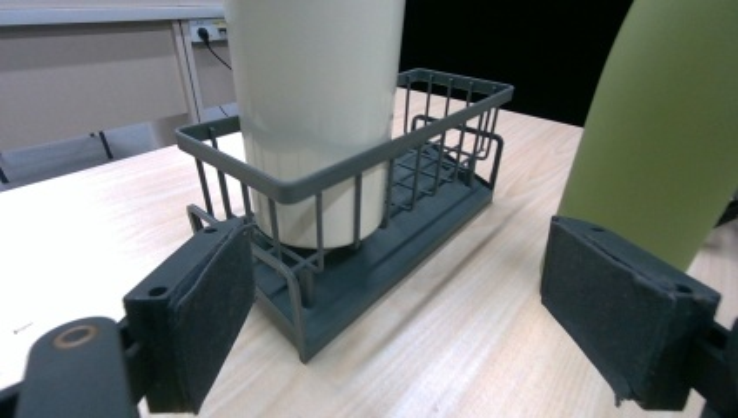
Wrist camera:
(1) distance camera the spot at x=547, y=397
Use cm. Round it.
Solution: Roughly 19 centimeters from the viewpoint.
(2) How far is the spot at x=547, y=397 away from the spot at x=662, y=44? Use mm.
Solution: Looks like 167 millimeters.
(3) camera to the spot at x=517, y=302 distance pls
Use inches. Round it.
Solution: Maybe 9 inches.
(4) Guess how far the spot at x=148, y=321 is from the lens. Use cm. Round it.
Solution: Looks like 6 centimeters.
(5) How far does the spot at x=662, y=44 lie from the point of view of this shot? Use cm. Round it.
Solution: It's about 16 centimeters away.
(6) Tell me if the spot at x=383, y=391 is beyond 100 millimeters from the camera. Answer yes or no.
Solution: Yes
